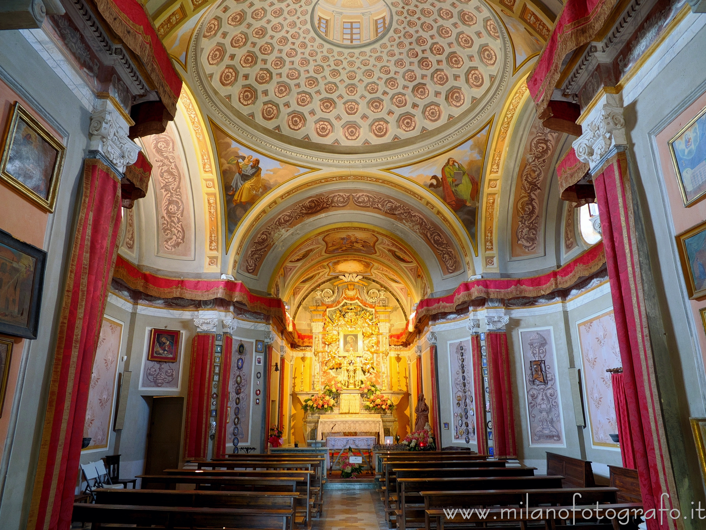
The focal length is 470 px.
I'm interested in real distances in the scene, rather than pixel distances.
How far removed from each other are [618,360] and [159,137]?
12139mm

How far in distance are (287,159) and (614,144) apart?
34.2 ft

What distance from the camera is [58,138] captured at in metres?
4.64

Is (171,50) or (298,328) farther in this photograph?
(298,328)

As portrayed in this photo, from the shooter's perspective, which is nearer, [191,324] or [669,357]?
[669,357]

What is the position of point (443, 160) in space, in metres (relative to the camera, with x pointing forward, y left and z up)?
(14.00, -2.69, 3.13)

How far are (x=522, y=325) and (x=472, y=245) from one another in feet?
9.23

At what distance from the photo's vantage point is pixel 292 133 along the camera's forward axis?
46.7 feet

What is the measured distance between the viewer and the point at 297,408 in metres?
25.4

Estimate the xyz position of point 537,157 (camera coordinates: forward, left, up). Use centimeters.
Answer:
(1263, -497, 291)

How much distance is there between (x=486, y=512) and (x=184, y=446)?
979cm

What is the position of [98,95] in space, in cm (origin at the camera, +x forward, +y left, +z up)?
(528, 287, 191)

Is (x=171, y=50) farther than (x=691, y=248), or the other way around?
(x=171, y=50)

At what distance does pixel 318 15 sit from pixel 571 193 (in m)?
9.34

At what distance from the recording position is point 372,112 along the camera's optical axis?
560 inches

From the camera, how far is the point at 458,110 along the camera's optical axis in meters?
13.4

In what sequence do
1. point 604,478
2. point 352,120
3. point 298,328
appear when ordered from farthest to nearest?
point 298,328
point 352,120
point 604,478

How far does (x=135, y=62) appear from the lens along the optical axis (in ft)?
17.7

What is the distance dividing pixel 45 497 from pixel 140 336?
347 inches

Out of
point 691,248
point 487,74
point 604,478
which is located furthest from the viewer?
point 487,74

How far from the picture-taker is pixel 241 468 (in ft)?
37.6

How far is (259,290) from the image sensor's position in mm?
16248

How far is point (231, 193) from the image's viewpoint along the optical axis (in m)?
14.0
